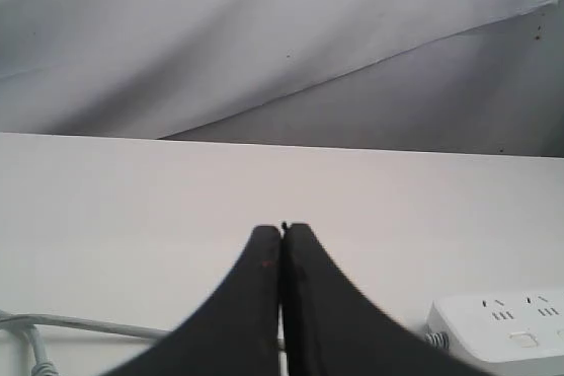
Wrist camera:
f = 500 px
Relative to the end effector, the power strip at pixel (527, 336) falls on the right.
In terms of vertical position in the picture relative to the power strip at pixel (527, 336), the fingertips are further up.
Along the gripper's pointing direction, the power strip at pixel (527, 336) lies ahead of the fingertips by 197 millimeters.
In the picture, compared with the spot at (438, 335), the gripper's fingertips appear higher.
